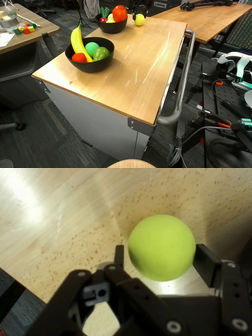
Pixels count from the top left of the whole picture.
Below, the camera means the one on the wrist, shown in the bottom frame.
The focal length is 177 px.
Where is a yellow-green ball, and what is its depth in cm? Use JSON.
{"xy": [162, 248], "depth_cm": 13.5}
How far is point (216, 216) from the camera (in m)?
0.182
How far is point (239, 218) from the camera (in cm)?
18.5
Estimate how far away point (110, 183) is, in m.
0.160
